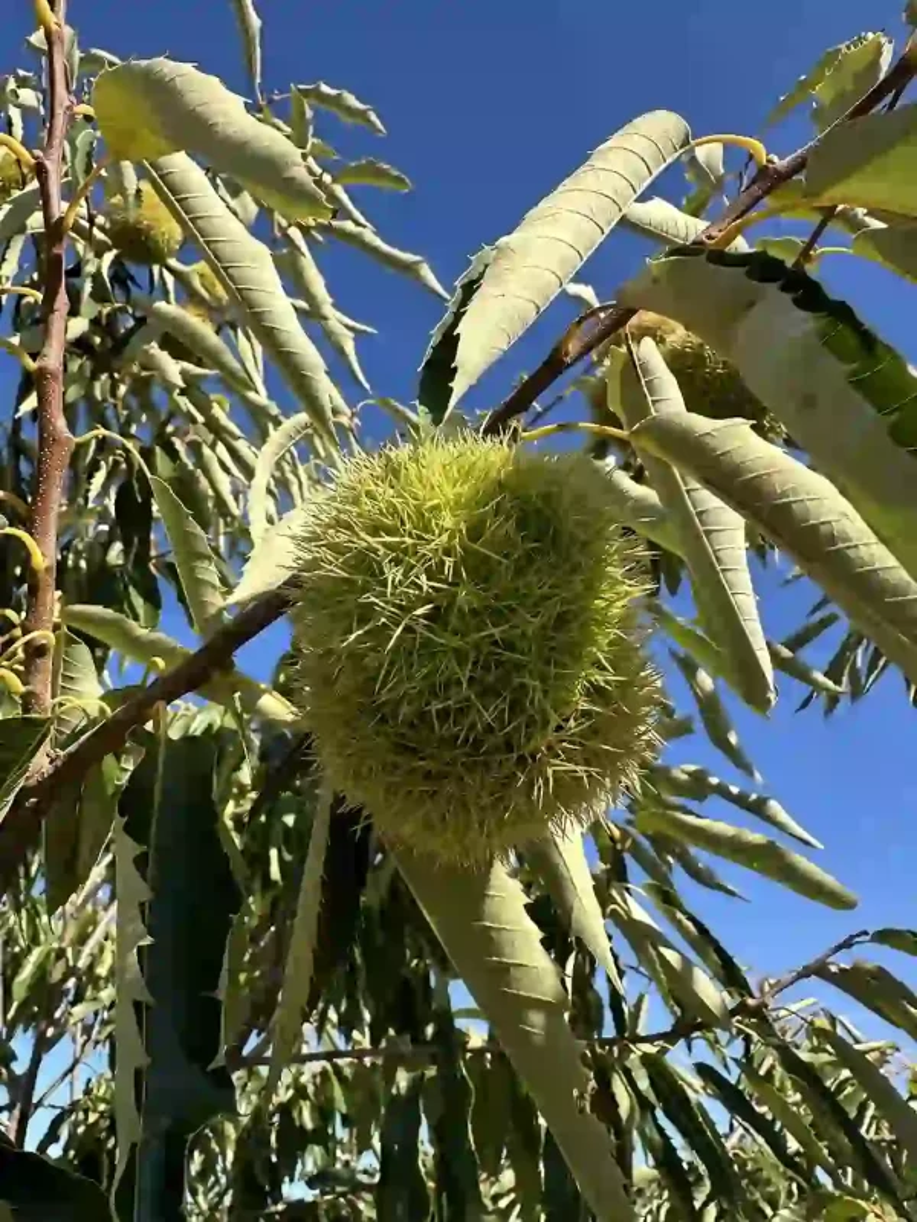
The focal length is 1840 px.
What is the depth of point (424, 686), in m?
0.365
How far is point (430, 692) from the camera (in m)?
0.366
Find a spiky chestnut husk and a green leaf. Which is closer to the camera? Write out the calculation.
Spiky chestnut husk: pixel (473, 643), depth ≈ 36.6 cm
Green leaf: pixel (702, 536), depth ≈ 42.9 cm
Comparison: 36.6 < 42.9
Answer: spiky chestnut husk
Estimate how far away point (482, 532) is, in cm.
37.3
